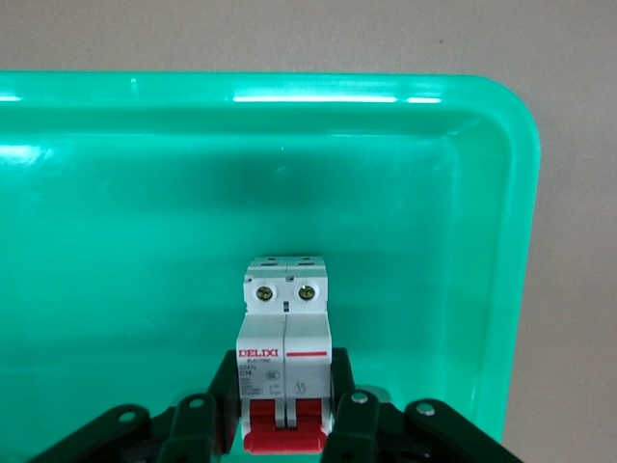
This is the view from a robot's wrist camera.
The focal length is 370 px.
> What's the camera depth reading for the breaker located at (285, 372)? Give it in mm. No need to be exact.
142 millimetres
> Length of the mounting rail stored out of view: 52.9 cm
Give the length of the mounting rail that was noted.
52.9 cm
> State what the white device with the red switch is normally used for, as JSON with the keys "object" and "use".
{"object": "circuit breaker", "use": "cutting off an electrical circuit when there is an overload or short circuit"}
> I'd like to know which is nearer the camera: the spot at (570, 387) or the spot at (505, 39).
the spot at (505, 39)
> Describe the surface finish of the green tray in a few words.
Smooth and glossy, with bright reflections
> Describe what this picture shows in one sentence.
A black gripper holds a white circuit breaker with a red switch over a shiny green plastic tray on a plain, light brownish surface.
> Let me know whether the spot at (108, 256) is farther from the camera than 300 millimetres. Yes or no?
no
